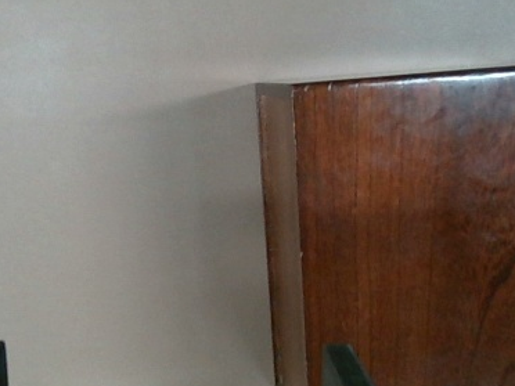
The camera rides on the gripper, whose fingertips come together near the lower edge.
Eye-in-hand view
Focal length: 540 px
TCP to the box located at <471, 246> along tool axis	19.8 centimeters
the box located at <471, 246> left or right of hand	right
